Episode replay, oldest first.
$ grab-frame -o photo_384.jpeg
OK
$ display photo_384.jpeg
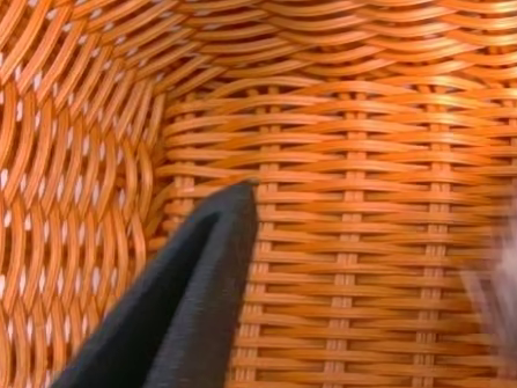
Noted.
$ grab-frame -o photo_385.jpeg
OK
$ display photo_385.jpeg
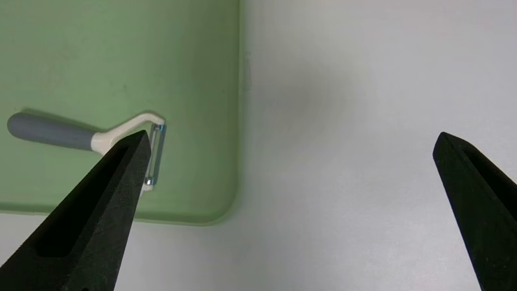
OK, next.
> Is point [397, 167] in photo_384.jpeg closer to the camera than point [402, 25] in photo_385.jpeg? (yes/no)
yes
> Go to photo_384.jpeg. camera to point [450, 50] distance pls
0.206 m
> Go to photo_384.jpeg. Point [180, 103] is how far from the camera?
0.230 m
